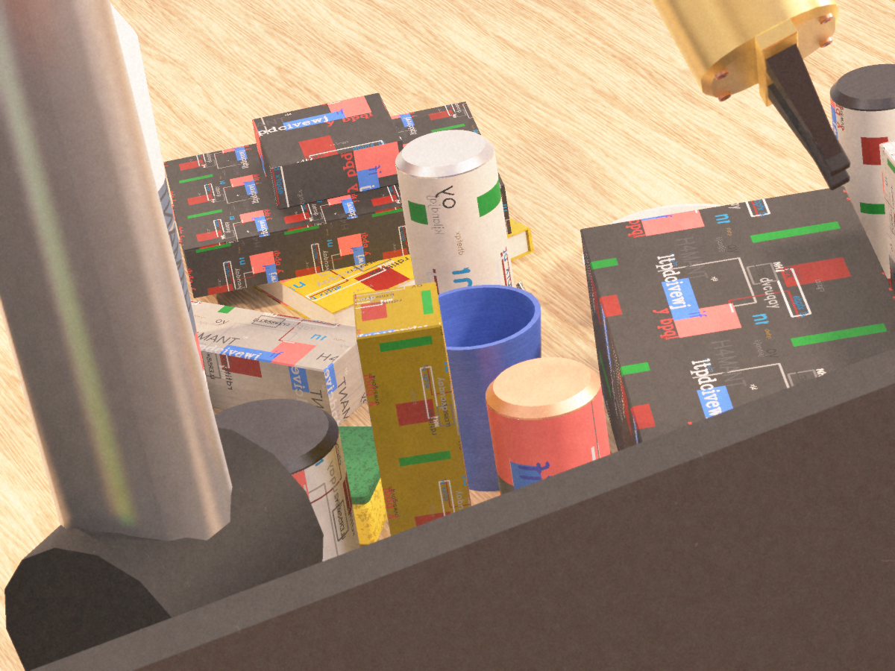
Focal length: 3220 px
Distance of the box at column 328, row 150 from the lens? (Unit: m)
1.87
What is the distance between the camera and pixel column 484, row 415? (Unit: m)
1.63
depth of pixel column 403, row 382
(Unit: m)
1.46
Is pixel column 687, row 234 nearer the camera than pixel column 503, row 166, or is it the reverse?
pixel column 687, row 234
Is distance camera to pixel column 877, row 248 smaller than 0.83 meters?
Nope
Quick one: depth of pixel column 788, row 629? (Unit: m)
1.08
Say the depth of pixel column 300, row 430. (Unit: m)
1.51
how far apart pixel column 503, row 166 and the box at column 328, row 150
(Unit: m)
0.16
